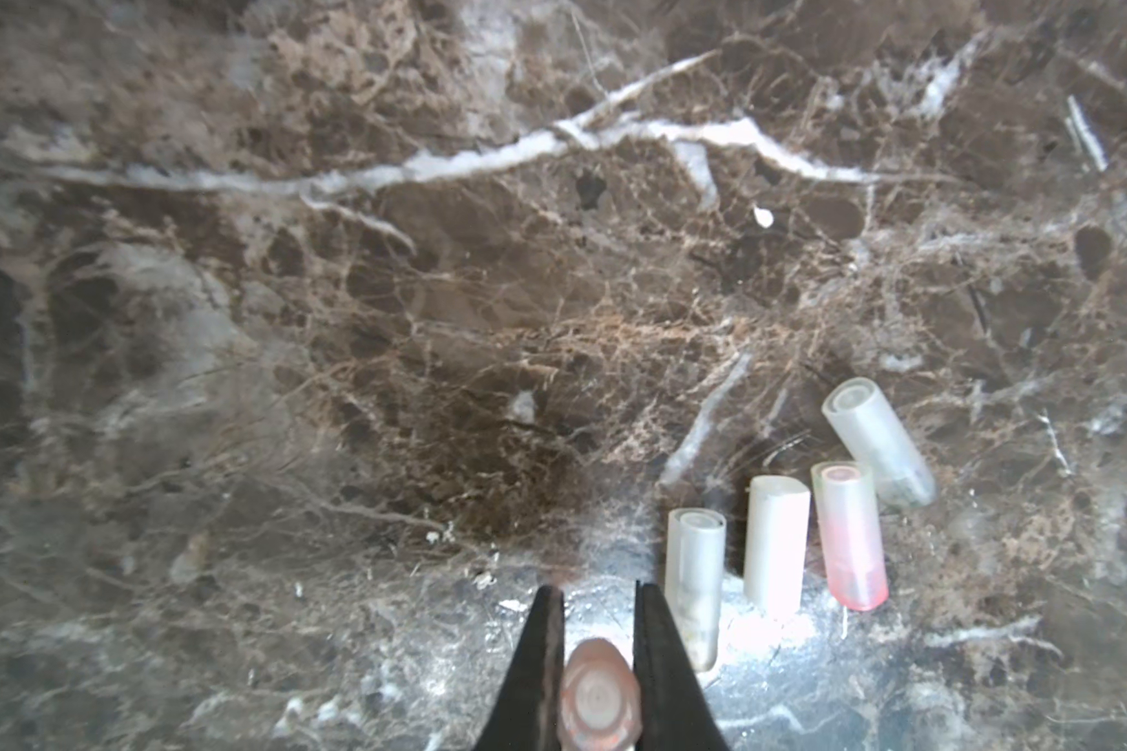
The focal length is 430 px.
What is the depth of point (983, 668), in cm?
14.9
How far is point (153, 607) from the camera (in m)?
0.101
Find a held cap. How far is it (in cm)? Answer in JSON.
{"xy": [596, 696], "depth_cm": 6.5}
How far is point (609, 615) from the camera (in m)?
0.121
